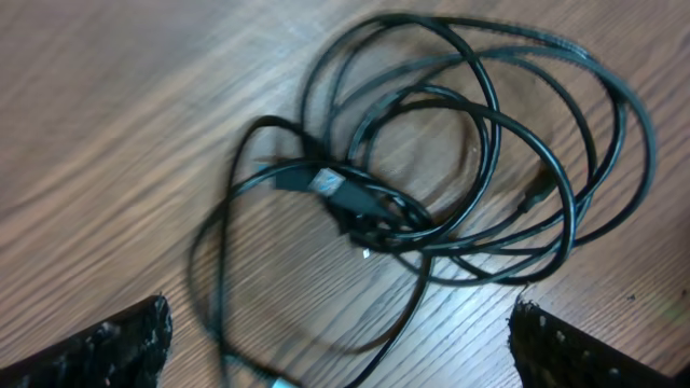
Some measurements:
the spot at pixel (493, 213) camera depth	0.217 metres
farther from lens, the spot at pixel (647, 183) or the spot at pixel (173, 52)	the spot at pixel (647, 183)
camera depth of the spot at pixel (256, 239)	0.209 metres
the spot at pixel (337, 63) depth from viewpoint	0.194 metres
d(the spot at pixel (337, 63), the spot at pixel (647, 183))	0.209 metres
